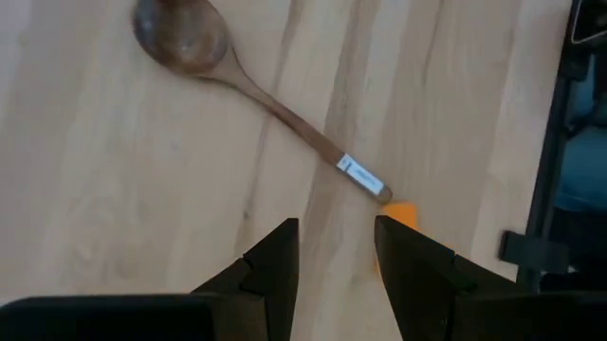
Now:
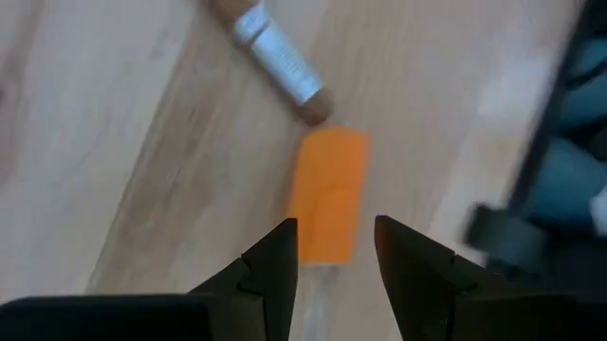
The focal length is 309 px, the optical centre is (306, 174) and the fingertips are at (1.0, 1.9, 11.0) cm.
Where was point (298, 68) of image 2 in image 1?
[370, 178]
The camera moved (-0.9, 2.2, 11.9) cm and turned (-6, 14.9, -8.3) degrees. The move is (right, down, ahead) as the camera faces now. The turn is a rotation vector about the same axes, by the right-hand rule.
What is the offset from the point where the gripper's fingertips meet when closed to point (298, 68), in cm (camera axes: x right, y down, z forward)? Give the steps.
In image 1: (370, 178)
Lens distortion: small
With the camera's turn undone = (370, 178) rotated by (6, -14.9, 8.3) degrees = (290, 149)
Disparity in y = 149 - 68 = 81 px
Pixels from centre = 149 - 174 = -25 px
Depth = (focal length * move down - pixels from centre * move ahead) / disparity = (309 * 2.2 - (-25) * 11.9) / 81 = (679.8 - (-297.5)) / 81 = 977.3 / 81 = 12.1 cm
Right of the camera = (x - centre x) * depth / focal length = (298 - 306) * 12.1 / 309 = -0.3 cm
Down from the camera = (y - centre y) * depth / focal length = (68 - 174) * 12.1 / 309 = -4.2 cm
From the fingertips = (right, down, depth) - fingertips = (-0.3, -4.2, 12.1) - (1.0, 1.9, 11.0) = (-1.3, -6.1, 1.1) cm
Between the fingers? no
